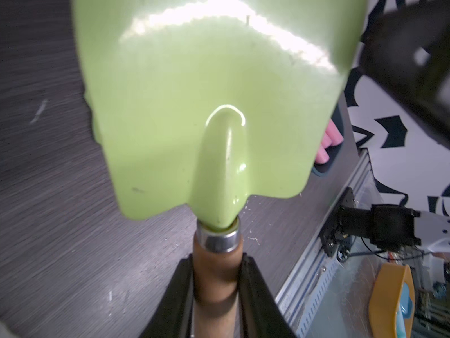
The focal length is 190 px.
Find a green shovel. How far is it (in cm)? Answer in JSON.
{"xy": [209, 102], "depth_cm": 5.5}
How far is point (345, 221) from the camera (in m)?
0.451
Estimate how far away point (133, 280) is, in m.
0.197
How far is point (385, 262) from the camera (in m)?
0.638
